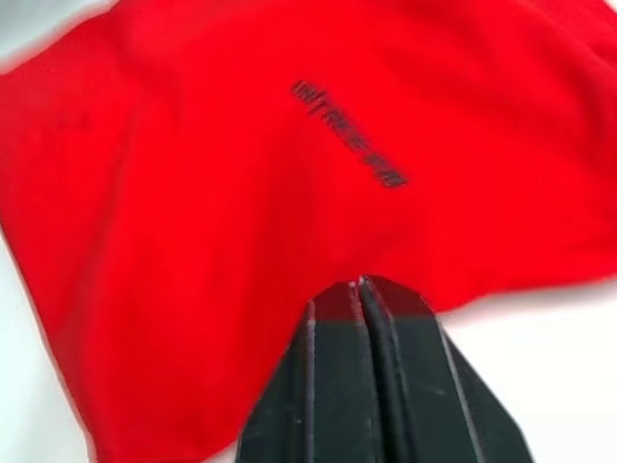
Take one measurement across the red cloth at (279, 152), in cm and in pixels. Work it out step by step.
Actual size ≈ 22.0 cm
Endpoints: (21, 270), (605, 4)
Size in the image = √((605 - 21)² + (270 - 4)²) = 642 px
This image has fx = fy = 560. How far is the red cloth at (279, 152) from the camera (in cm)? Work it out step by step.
Distance from the camera = focal length · actual size / size in the image = 560 · 22.0 / 642 = 19.2 cm
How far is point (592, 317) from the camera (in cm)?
13.2
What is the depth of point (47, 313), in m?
0.181
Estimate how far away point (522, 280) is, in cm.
13.8
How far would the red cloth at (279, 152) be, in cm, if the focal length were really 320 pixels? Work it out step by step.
Distance from the camera = focal length · actual size / size in the image = 320 · 22.0 / 642 = 11.0 cm
